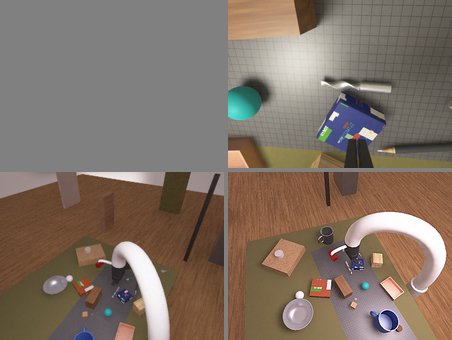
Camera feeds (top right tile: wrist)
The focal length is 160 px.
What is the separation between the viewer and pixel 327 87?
0.21 m

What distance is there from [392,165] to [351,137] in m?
0.11

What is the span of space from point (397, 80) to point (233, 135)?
0.27 m

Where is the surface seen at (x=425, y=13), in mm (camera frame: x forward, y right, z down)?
(163, 87, -72)

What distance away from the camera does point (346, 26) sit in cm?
17.7

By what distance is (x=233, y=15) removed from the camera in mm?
129

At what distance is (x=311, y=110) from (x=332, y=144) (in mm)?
54

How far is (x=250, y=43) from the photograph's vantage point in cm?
19.8

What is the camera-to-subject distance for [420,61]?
0.604 feet

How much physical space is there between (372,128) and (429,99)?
81mm

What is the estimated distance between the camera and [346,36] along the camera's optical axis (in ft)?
0.60

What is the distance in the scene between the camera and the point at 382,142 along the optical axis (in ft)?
0.79

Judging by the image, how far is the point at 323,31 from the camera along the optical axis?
182 millimetres

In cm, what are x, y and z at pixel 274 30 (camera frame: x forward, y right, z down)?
(13.1, -5.2, -4.3)

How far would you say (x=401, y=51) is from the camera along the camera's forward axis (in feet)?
0.60

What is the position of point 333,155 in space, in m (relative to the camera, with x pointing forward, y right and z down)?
(0.265, -0.011, 0.117)
